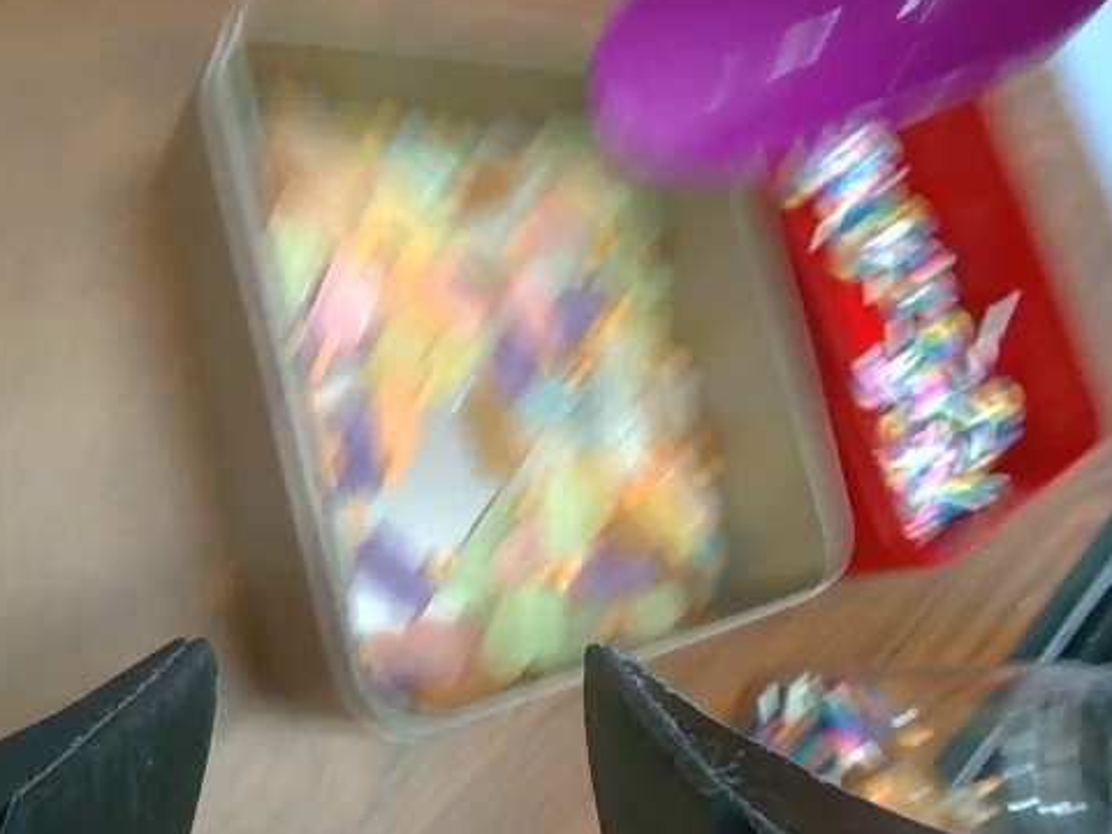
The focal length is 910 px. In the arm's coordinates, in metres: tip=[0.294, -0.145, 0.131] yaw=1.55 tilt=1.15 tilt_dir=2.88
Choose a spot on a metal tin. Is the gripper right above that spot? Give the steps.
Metal tin: pixel (364, 42)
Spot straight below the gripper: (217, 695)
Gap right in the picture ≈ 0.018 m
Gap up in the picture ≈ 0.181 m
Picture right, in the arm's axes = (cos(yaw), sin(yaw)) = (cos(1.55), sin(1.55)) = (0.021, 1.000)
Picture up, in the arm's axes = (-sin(yaw), cos(yaw)) = (-1.000, 0.021)
Move = gap right · picture right + gap up · picture up = 0.018 · (0.021, 1.000) + 0.181 · (-1.000, 0.021) = (-0.181, 0.022) m
Target = tip + move = (0.294, -0.145) + (-0.181, 0.022) = (0.113, -0.123) m
Distance to move = √((-0.181)² + 0.022²) = 0.182 m
Lined up (within 0.02 m)? 0.182 ≥ 0.02, so no
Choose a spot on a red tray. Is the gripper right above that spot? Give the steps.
Red tray: pixel (955, 163)
Spot straight below the gripper: (217, 695)
Gap right in the picture ≈ 0.331 m
Gap up in the picture ≈ 0.258 m
Picture right, in the arm's axes = (cos(yaw), sin(yaw)) = (cos(1.55), sin(1.55)) = (0.021, 1.000)
Picture up, in the arm's axes = (-sin(yaw), cos(yaw)) = (-1.000, 0.021)
Move = gap right · picture right + gap up · picture up = 0.331 · (0.021, 1.000) + 0.258 · (-1.000, 0.021) = (-0.251, 0.336) m
Target = tip + move = (0.294, -0.145) + (-0.251, 0.336) = (0.043, 0.191) m
Distance to move = √((-0.251)² + 0.336²) = 0.419 m
Lined up (within 0.02 m)? 0.419 ≥ 0.02, so no
